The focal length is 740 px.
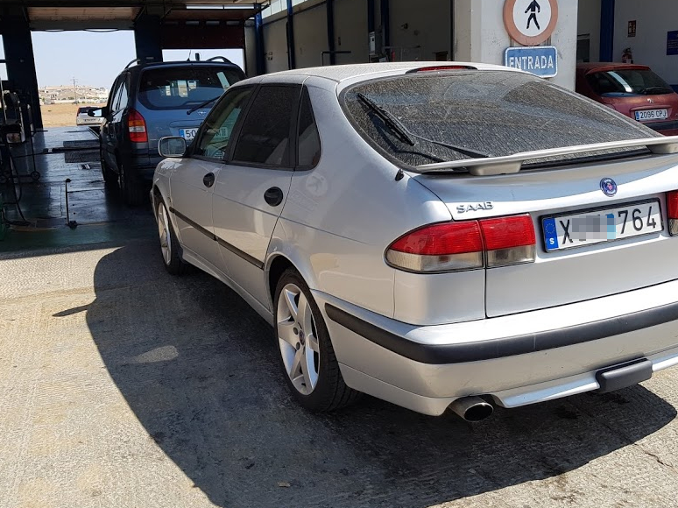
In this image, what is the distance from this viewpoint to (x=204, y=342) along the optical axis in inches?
173

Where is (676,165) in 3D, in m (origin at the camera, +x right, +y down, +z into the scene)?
(1.35, -0.35, 2.92)

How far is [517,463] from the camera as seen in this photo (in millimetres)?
2912

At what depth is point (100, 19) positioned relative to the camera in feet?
105

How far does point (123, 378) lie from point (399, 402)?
1.81m

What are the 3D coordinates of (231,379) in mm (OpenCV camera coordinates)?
(-558, 653, 3843)

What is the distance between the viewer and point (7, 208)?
9.58 m

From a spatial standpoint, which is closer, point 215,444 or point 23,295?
point 215,444

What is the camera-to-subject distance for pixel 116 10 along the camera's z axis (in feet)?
97.2

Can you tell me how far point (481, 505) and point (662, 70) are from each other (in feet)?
47.8

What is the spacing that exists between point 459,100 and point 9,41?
1192 inches

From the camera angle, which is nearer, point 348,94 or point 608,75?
point 348,94

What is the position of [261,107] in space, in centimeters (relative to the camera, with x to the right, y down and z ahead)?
(-42, -80, 400)

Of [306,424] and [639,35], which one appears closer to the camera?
[306,424]

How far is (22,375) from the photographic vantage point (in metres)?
4.03

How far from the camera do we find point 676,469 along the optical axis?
2.81 m

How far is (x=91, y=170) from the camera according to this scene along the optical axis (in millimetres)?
14540

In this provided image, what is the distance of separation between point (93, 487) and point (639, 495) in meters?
2.04

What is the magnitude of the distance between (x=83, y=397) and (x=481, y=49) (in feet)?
17.1

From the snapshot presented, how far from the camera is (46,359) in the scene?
4.25m

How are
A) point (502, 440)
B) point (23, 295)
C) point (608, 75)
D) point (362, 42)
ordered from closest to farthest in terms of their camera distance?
point (502, 440)
point (23, 295)
point (608, 75)
point (362, 42)

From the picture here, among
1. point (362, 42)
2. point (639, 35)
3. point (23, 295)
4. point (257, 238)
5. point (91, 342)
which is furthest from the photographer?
point (362, 42)

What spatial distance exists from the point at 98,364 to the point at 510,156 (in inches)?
105
